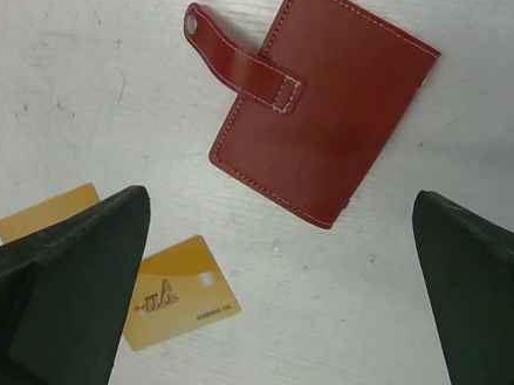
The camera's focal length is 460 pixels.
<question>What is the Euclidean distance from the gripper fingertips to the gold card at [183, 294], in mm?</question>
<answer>The gap from the gripper tips to the gold card at [183, 294] is around 165 mm.</answer>
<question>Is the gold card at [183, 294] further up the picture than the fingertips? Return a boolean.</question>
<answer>False.</answer>
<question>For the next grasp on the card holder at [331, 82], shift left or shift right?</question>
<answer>Compared with the jaws, the card holder at [331, 82] is off to the right.</answer>
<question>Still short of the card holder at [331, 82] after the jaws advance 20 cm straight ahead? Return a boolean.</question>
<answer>False</answer>
